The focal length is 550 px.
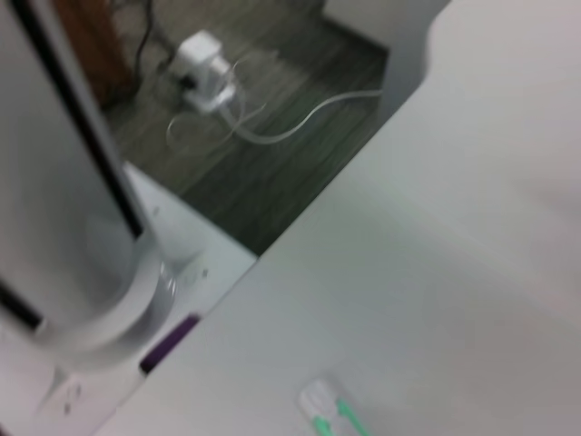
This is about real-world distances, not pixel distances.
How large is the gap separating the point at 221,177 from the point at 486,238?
1000 mm

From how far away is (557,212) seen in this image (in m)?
0.297

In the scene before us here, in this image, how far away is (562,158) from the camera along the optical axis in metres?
0.316

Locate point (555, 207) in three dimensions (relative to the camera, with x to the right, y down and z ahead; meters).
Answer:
(0.139, -0.006, 0.299)

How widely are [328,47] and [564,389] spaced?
4.378 ft

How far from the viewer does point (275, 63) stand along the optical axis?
4.725ft

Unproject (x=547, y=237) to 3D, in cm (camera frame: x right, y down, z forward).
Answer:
(13.1, 1.0, 28.9)

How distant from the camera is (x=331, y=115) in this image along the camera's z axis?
53.03 inches

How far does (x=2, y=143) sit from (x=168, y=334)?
0.413 meters

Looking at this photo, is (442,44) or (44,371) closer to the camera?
(442,44)

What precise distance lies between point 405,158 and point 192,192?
95.7 centimetres

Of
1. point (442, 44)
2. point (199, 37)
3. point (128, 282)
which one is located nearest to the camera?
point (442, 44)

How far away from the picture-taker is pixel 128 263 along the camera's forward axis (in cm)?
67.4

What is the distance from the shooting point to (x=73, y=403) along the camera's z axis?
2.367 feet

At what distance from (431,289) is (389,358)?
0.042m

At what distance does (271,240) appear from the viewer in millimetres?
1163

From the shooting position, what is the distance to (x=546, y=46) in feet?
1.192

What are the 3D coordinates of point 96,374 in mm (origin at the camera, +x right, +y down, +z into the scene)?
(-266, 206, 737)

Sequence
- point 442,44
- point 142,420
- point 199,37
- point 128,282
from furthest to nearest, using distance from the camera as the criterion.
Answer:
point 199,37
point 128,282
point 442,44
point 142,420

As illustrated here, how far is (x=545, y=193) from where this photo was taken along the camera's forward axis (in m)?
0.303

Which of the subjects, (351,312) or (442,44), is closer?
(351,312)

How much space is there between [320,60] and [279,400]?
130.3 cm

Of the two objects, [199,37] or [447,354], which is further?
[199,37]
